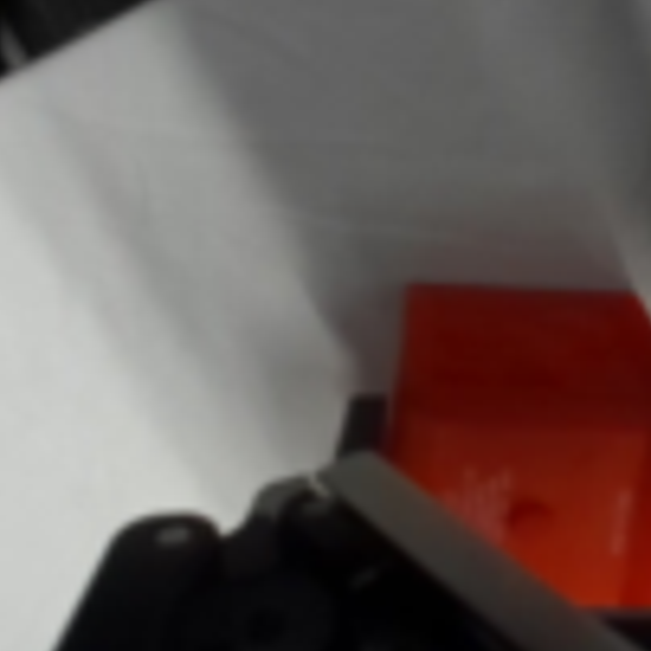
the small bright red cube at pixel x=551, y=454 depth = 13.8 cm
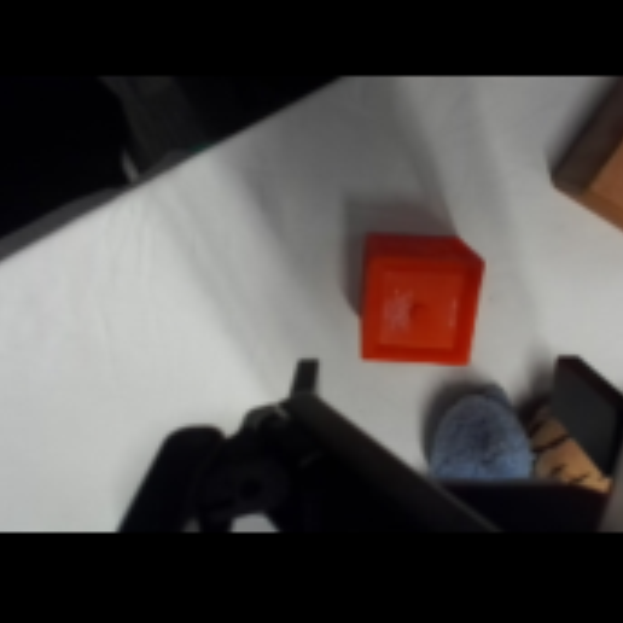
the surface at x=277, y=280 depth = 26.7 cm
